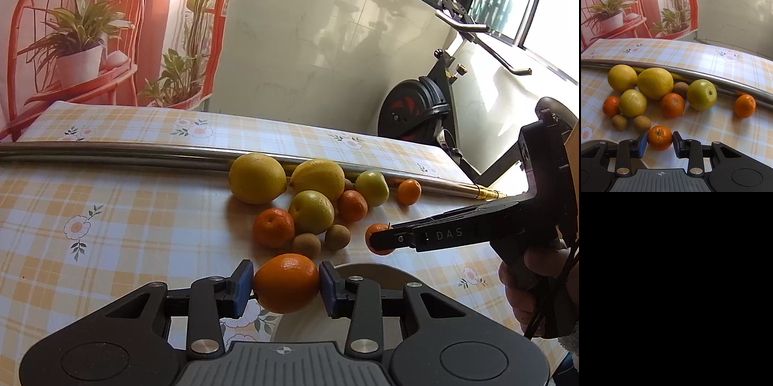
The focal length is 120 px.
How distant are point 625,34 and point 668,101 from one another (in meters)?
0.67

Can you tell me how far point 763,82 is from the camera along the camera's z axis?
0.751ft

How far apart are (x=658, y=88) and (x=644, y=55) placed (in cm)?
17.1

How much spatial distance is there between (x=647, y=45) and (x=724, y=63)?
9.04 inches

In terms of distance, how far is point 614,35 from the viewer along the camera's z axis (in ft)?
1.97

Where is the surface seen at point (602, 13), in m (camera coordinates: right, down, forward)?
(-0.377, -0.466, 0.472)

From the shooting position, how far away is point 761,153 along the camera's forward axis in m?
0.14

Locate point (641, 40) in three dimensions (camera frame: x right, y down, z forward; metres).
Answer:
(-0.113, -0.189, 0.379)

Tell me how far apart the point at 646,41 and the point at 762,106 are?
0.37m

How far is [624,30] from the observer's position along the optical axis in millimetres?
621

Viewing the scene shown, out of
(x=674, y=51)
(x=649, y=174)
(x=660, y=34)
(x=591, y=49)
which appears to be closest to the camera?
(x=649, y=174)

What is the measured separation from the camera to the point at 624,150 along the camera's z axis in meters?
0.07

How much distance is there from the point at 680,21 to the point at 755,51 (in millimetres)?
842

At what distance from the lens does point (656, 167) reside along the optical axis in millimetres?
150

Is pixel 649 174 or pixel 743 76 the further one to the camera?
pixel 743 76

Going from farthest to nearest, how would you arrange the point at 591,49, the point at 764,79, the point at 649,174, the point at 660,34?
the point at 660,34, the point at 591,49, the point at 764,79, the point at 649,174

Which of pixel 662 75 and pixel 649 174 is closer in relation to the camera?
pixel 649 174

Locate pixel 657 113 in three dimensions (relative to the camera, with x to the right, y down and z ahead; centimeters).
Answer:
(-3.2, 3.0, 20.4)

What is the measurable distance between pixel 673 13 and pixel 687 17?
0.510 feet

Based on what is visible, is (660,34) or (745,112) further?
(660,34)

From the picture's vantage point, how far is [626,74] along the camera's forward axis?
209 mm

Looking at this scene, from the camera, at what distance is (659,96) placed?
19.4cm

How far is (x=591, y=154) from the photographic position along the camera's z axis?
63 millimetres
